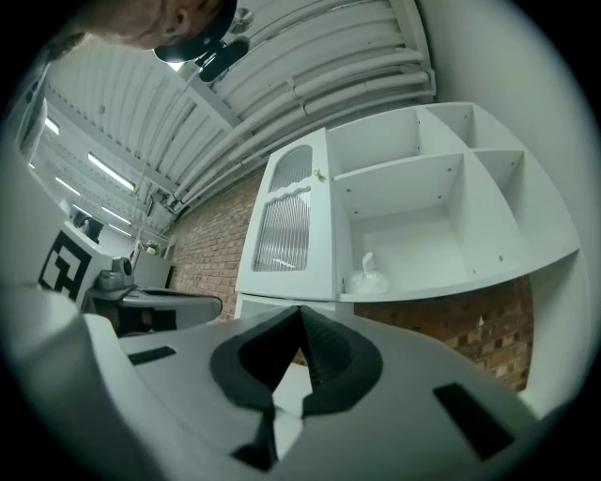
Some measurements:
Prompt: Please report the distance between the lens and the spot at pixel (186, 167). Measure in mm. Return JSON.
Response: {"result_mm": 1759}

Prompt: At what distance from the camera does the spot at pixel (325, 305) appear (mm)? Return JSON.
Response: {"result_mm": 245}

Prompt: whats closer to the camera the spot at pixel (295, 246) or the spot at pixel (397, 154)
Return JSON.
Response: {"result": "spot at pixel (295, 246)"}

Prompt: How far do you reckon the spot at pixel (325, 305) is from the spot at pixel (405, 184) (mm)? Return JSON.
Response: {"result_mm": 386}

